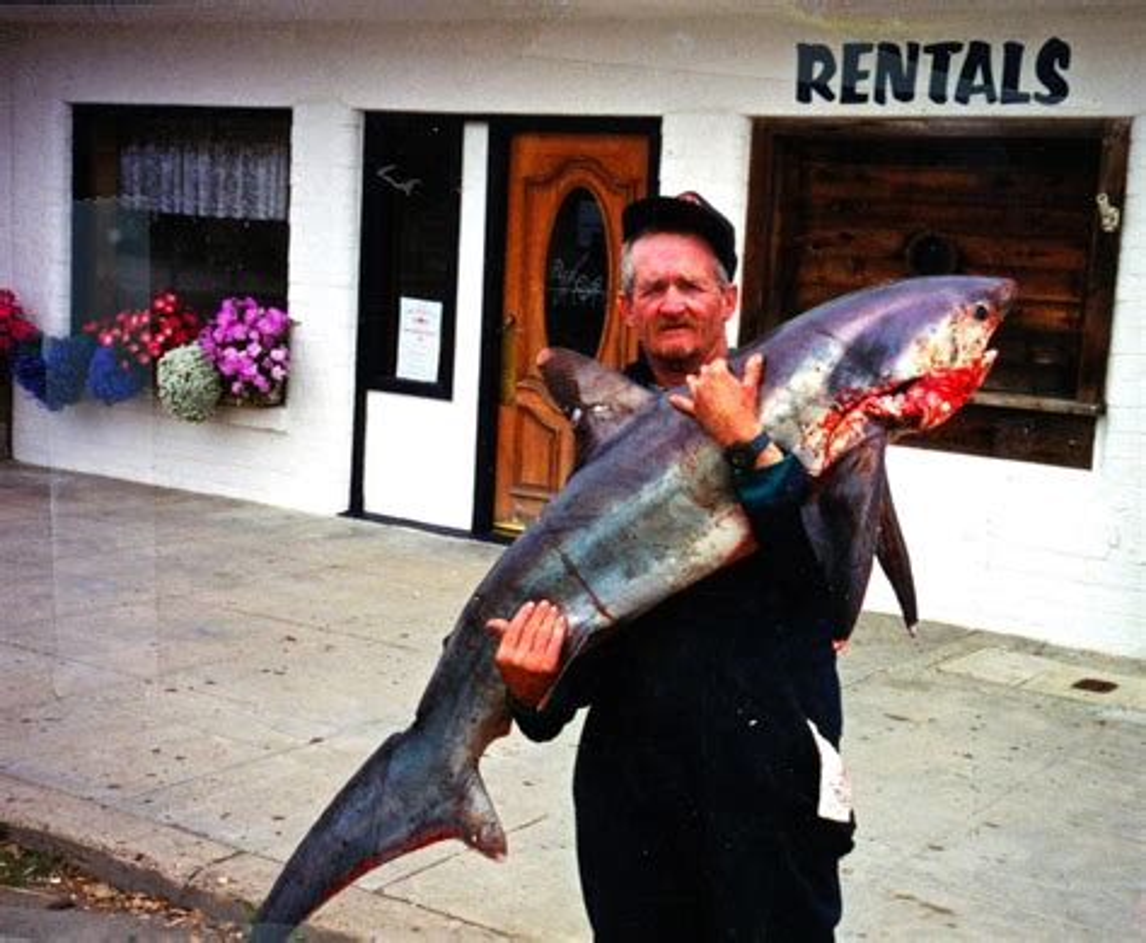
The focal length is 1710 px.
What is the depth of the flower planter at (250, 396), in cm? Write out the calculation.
Edge pixels: (221, 401), (286, 395)
True span ≈ 34.0 cm
Apparent span = sqrt((286 - 221)^2 + (401 - 395)^2) = 65 px
Depth = focal length * true span / apparent span = 1710 * 34.0 / 65 = 894.5 cm
